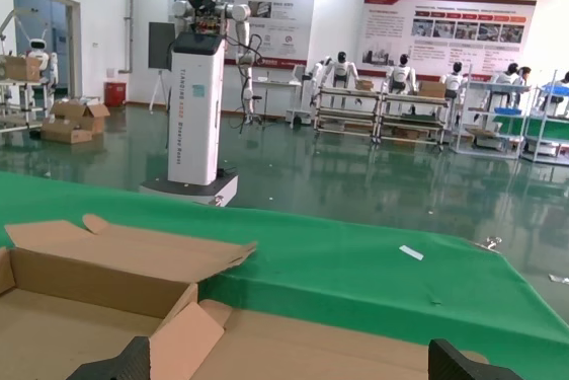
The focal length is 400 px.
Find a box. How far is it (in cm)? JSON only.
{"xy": [55, 130], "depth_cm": 467.1}
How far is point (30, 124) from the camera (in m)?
4.898
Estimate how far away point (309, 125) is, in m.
6.456
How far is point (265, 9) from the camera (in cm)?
630.9
